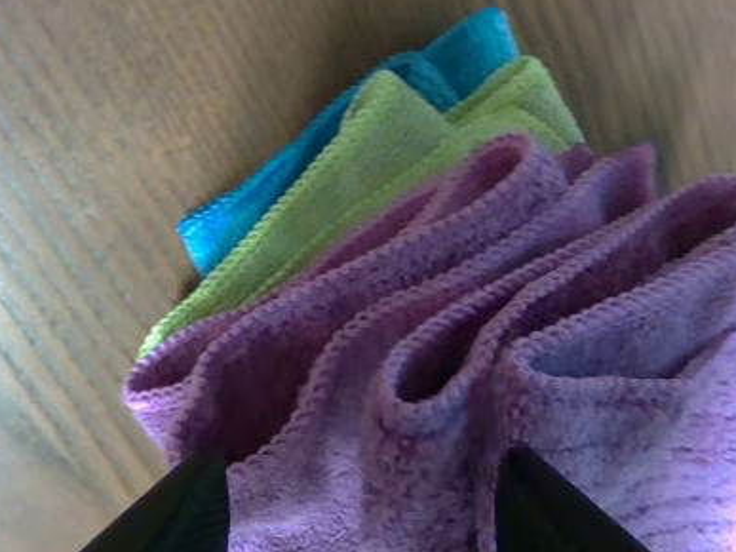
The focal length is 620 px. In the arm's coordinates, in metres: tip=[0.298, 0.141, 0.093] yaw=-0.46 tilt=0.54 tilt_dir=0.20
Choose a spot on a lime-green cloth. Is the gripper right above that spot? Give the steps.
Lime-green cloth: pixel (398, 143)
Going straight down, the gripper lands at: (293, 427)
Error right in the picture ≈ 0.038 m
Error up in the picture ≈ 0.054 m
Picture right, in the arm's axes = (cos(yaw), sin(yaw)) = (cos(-0.46), sin(-0.46)) = (0.896, -0.444)
Picture up, in the arm's axes = (-sin(yaw), cos(yaw)) = (0.444, 0.896)
Move = error right × picture right + error up × picture up = 0.038 × (0.896, -0.444) + 0.054 × (0.444, 0.896) = (0.058, 0.032) m
Target = tip + move = (0.298, 0.141) + (0.058, 0.032) = (0.356, 0.173) m
Length of the move = √(0.058² + 0.032²) = 0.066 m
Lined up (within 0.02 m)? 0.066 ≥ 0.02, so no
